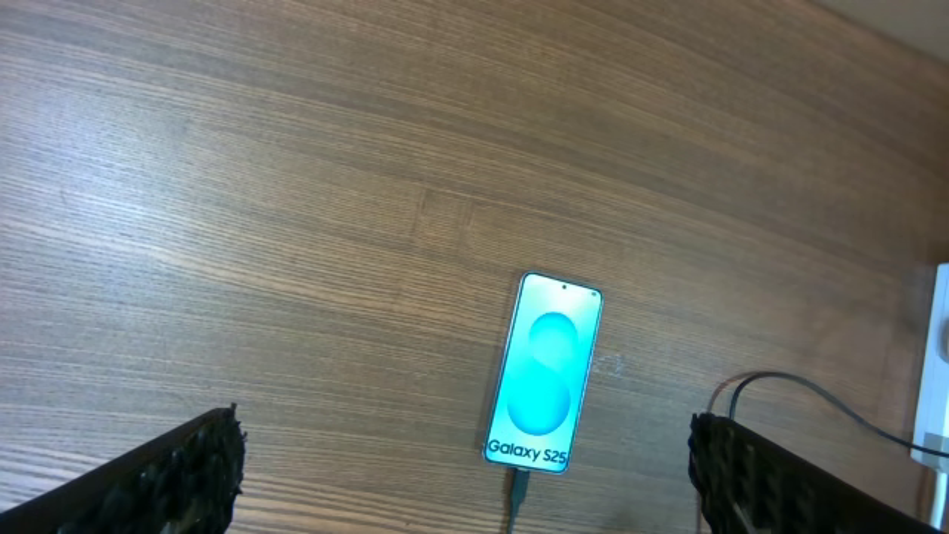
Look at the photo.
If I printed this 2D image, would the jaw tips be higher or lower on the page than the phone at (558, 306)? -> lower
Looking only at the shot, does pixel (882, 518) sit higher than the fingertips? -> no
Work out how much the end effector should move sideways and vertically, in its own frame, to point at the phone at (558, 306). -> right by 2.5 inches; down by 4.7 inches
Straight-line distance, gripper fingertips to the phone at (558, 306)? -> 11.3 inches
